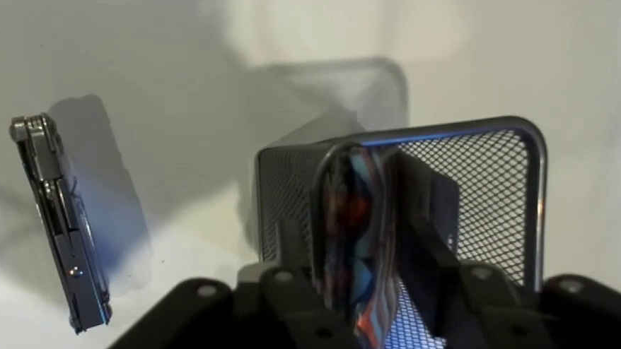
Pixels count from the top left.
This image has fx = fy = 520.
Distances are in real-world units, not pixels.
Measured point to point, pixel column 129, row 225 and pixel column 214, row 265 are 51 mm apart.
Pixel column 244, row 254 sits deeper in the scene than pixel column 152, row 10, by 42 mm.
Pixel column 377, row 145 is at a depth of 179 mm.
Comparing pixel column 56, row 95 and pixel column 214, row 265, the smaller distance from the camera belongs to pixel column 56, row 95.
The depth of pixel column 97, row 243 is 244 mm.
